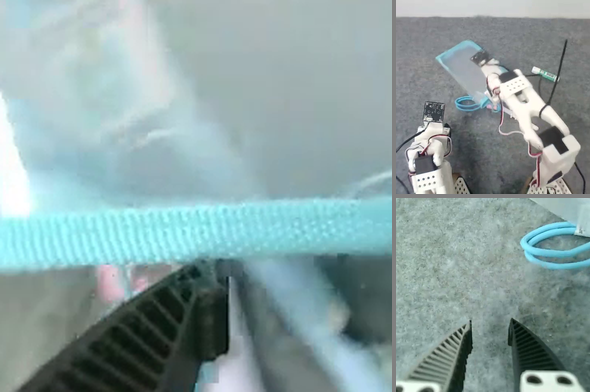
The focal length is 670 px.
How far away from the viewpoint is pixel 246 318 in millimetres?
166

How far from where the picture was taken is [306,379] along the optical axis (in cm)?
16.8

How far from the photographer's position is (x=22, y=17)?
0.146 m

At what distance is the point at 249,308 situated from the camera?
0.543ft

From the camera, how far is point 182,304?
0.397 ft

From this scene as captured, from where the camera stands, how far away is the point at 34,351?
171mm

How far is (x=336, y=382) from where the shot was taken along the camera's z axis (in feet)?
0.550

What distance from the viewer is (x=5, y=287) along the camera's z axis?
168 mm
